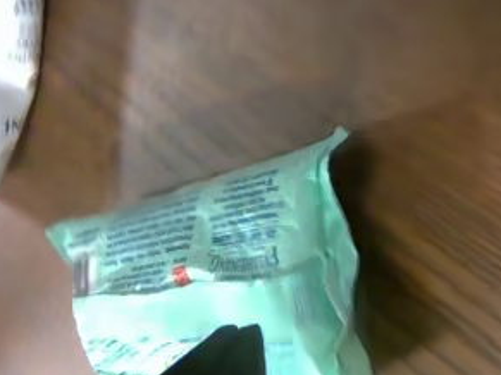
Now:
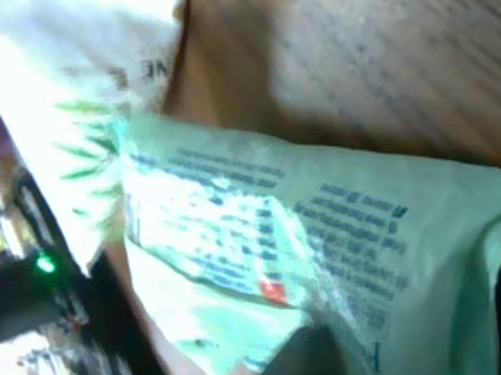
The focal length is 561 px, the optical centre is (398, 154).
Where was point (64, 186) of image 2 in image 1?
out of view
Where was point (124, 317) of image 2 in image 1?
out of view
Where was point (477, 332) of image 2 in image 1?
moved
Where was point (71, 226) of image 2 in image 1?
out of view
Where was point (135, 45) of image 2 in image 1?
out of view
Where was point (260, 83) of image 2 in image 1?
[104, 127]
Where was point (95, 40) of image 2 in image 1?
out of view
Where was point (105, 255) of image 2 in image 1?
out of view
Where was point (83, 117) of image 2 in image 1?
out of view
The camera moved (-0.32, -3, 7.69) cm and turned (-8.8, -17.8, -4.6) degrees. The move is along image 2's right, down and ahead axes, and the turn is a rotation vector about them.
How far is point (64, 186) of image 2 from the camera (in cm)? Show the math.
Same point in image 1: out of view, so can't triangulate
Depth ≈ 16.2 cm
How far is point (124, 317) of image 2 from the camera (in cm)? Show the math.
Same point in image 1: out of view, so can't triangulate
Depth ≈ 41.3 cm
